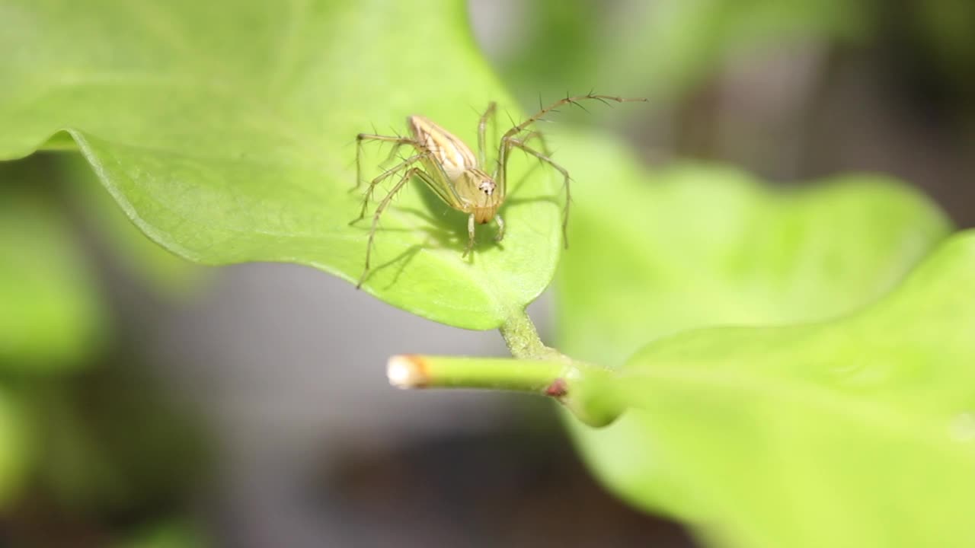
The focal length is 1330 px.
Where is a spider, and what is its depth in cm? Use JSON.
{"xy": [463, 169], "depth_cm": 9.9}
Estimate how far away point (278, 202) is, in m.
0.084
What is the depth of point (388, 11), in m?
0.092
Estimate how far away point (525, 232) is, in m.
0.089
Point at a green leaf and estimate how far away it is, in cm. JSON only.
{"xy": [712, 274], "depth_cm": 11.2}
